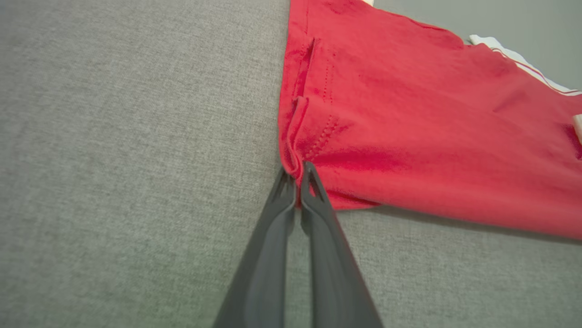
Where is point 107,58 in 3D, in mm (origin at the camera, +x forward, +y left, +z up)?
(120, 104, 54)

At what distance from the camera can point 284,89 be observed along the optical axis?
5.52 inches

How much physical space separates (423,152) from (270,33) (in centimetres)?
13.7

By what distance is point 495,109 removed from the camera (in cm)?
18.1

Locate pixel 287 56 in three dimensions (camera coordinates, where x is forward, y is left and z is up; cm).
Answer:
(15.8, 0.3, 7.1)

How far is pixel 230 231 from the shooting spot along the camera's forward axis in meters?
0.097

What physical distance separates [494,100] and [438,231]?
145mm

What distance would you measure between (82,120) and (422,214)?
0.181 metres

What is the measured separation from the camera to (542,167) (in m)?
0.157

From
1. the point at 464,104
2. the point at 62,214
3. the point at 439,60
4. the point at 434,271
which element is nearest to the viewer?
the point at 62,214

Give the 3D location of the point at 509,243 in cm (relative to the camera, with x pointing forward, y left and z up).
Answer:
(12.9, -13.2, -5.4)

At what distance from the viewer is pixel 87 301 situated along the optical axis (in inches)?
2.93

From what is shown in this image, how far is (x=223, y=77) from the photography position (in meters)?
0.134

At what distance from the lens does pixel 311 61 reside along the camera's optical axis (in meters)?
0.157

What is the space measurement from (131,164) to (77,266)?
4.3 cm

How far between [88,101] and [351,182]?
139 mm

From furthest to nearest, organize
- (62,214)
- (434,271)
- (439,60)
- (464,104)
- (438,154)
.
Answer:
(439,60) > (464,104) > (438,154) > (434,271) > (62,214)

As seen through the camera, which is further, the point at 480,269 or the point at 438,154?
the point at 438,154

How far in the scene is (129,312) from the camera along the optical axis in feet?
0.251

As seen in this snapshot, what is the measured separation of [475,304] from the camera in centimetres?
10.8

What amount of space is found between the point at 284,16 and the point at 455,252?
0.688 ft

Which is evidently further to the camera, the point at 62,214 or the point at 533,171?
the point at 533,171

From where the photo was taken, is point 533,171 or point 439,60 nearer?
point 533,171
